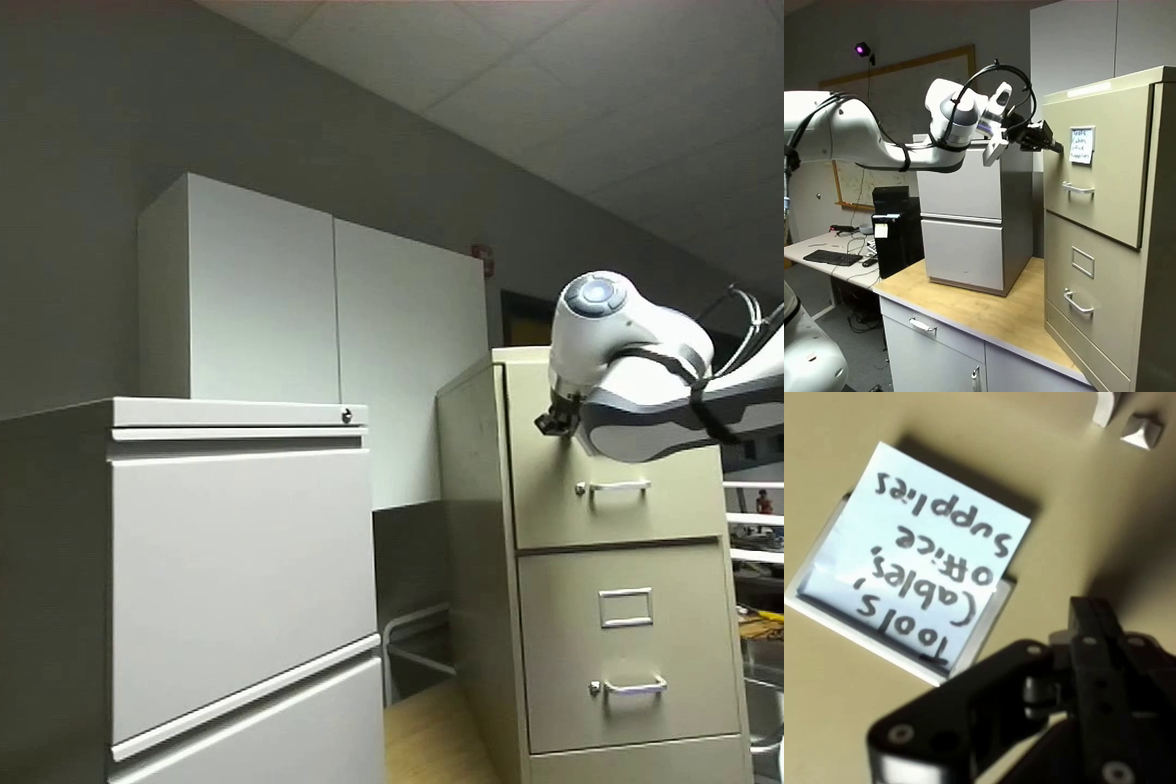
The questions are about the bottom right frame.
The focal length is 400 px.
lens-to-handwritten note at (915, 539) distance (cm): 21
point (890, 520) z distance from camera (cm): 21
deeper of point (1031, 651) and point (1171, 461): point (1171, 461)
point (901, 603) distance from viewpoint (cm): 21
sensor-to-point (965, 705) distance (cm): 9
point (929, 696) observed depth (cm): 10
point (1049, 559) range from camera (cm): 20
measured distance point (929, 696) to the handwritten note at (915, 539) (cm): 12
